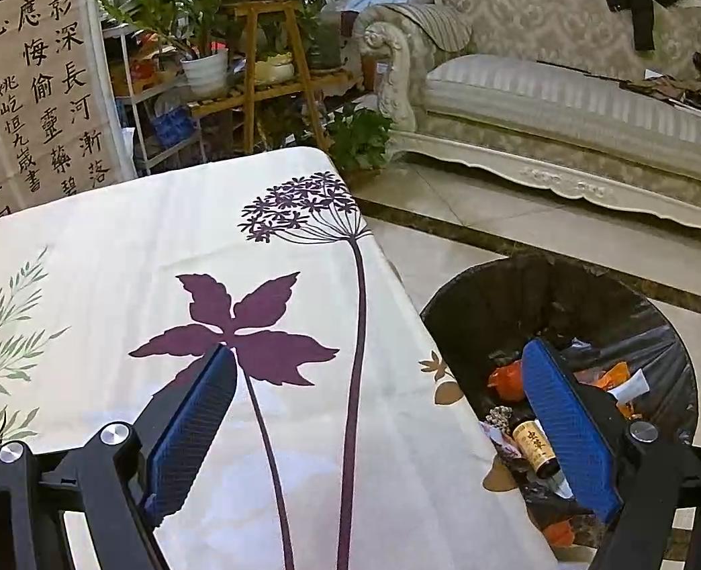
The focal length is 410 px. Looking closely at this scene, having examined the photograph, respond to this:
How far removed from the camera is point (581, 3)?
1.357 meters

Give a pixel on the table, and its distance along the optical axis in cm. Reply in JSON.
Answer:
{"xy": [105, 260], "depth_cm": 32.5}

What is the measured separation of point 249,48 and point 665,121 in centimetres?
140.2

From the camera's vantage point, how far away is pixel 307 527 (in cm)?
16.7

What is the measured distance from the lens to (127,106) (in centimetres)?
111.9

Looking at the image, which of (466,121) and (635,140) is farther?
(466,121)

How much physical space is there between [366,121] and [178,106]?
0.710 metres

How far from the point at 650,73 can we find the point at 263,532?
208.8cm

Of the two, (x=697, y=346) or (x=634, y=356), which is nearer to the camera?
(x=634, y=356)

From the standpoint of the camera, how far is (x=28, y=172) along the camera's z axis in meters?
0.768

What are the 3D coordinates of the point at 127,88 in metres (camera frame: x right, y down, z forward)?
(-0.738, -0.611, 1.085)

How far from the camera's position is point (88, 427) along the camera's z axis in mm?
202

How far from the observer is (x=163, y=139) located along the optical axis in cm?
132.0

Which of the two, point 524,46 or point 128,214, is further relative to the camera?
point 524,46

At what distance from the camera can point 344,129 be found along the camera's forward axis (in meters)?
1.438

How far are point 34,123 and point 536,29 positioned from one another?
2029 mm

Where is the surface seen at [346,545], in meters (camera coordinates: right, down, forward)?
(-0.004, 0.118, 0.159)

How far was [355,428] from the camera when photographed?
0.206 metres
